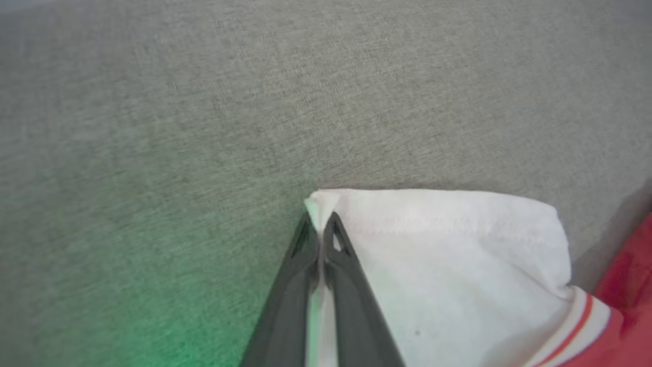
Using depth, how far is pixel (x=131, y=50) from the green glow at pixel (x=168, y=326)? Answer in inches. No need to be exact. ~5in
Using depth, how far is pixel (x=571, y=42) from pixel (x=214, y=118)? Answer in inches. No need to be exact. ~10in
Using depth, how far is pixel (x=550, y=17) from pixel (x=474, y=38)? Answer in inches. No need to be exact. ~3in
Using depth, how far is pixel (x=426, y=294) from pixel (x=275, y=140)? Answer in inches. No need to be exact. ~4in
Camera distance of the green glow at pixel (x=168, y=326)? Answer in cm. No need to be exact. ~10cm
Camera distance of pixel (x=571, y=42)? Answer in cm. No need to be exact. ~18cm
